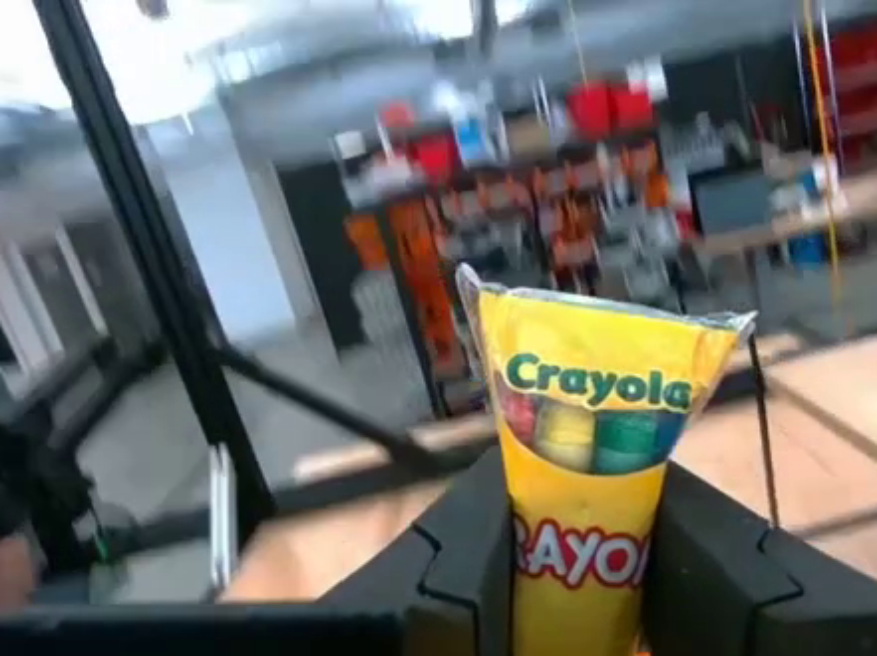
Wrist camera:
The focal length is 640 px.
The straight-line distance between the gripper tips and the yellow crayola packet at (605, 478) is 3 centimeters.
